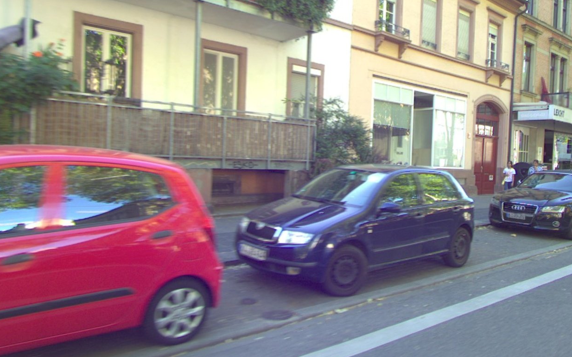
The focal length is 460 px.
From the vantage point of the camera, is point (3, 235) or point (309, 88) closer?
point (3, 235)

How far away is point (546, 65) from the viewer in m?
22.1

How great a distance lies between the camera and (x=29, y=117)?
7423 mm

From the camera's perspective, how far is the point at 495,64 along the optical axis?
19.1 metres

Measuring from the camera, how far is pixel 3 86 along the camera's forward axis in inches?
268

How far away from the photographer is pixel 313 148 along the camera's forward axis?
11.3 metres

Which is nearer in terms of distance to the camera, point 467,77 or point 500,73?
point 467,77

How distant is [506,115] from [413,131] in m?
6.84

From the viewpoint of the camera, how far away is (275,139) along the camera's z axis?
1044 cm

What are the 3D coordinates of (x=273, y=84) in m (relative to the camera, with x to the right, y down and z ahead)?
(-0.32, -2.38, 12.11)

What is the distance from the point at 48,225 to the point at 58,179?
317 mm

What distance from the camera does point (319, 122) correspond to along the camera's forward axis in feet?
43.2

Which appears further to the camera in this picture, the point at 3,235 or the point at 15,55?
the point at 15,55

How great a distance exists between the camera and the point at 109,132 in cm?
814

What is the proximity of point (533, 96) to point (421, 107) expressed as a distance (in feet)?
26.8

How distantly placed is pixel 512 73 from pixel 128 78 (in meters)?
16.8

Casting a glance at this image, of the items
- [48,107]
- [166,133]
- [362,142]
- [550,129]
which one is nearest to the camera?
[48,107]

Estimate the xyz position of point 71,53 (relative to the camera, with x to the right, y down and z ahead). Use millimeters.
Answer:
(-4184, -2361, 9087)

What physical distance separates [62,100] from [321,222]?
5.10 meters

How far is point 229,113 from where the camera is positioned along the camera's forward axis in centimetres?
966

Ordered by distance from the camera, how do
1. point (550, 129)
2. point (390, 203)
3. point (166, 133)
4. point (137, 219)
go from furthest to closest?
point (550, 129)
point (166, 133)
point (390, 203)
point (137, 219)

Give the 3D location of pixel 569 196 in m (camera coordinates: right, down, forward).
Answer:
(5.99, 0.36, 9.49)

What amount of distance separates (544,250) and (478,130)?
11904 millimetres
